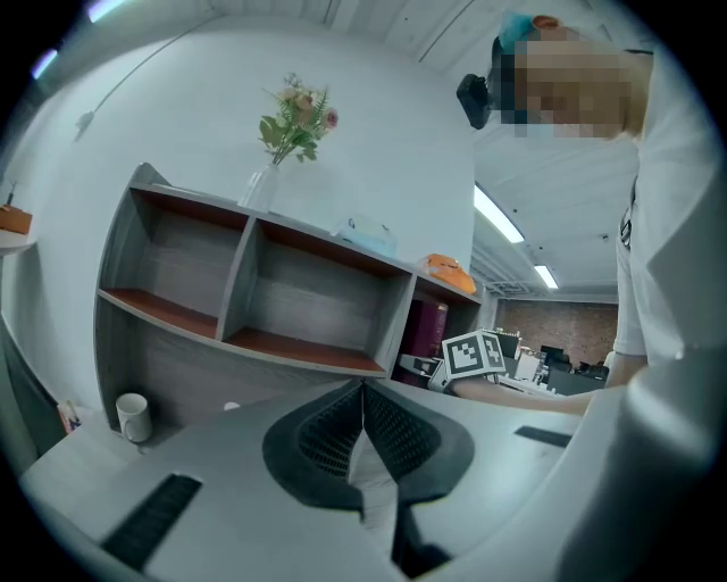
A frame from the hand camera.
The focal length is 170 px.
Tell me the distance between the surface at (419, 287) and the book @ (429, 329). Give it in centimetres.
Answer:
13.8 centimetres
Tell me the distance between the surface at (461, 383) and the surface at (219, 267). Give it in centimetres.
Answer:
51.9 centimetres
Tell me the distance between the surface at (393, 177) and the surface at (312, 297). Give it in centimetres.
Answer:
44.3 centimetres
